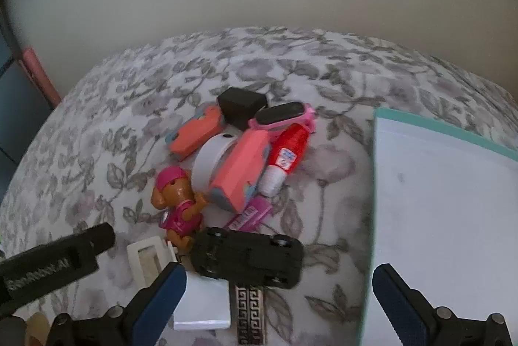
> What distance is the black toy car from the camera at in cm? Format: JSON
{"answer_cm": 13.8}
> the black toy car, width
Answer in cm. Format: JSON
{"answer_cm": 3.4}
> Where along the depth axis is the red bottle, counting from the camera in cm? Format: JSON
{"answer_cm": 19.5}
